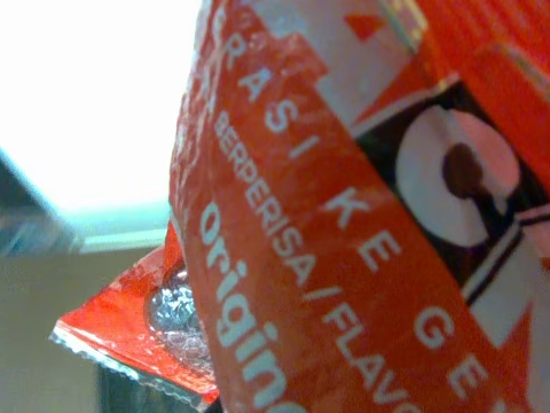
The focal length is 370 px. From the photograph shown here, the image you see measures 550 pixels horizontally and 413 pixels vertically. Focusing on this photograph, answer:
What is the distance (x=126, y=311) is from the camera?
171 millimetres

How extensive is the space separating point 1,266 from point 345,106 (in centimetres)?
95.0

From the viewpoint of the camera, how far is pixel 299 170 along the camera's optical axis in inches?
2.49

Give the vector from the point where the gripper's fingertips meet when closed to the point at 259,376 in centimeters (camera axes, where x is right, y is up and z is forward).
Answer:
(-0.8, 0.6, -3.2)

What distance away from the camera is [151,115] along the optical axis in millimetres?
400

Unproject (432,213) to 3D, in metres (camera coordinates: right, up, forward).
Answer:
(0.026, -0.001, 0.059)

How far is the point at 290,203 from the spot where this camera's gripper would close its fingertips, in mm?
47

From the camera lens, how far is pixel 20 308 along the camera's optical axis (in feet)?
2.512

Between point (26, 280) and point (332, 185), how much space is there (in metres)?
0.908

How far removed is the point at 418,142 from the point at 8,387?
88.0 cm

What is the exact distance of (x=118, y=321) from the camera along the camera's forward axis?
170 millimetres

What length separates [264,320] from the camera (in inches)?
2.53

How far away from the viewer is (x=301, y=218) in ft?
0.205

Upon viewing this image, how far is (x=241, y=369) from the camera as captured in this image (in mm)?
66

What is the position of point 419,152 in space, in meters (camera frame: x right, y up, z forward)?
(0.024, 0.009, 0.060)

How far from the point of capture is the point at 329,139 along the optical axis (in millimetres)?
63

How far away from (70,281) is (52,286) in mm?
35

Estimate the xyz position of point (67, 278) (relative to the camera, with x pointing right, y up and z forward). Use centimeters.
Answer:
(-43.1, -14.9, 79.6)
